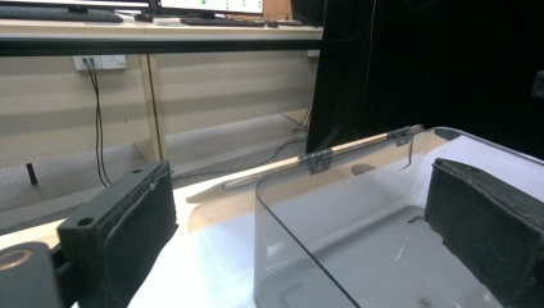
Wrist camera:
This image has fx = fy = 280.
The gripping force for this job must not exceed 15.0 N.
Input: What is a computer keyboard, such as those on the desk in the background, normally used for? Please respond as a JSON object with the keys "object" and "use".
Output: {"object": "computer keyboard", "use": "typing text and entering commands into a computer"}
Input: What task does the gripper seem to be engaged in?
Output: The gripper appears to be approaching the clear container, possibly to handle it.
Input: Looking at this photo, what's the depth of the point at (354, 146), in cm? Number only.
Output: 23
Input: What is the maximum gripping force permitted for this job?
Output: The maximum permitted gripping force is 15.0 N.
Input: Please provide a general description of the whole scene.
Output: The photo shows an indoor workspace with a clear, rounded container in the foreground and two dark gripper fingers at the sides. Behind it are pale desk panels with cables hanging down, and the lower parts of computer screens are visible along the top. A large black surface occupies the upper right.
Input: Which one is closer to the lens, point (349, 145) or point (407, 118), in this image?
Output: point (349, 145)
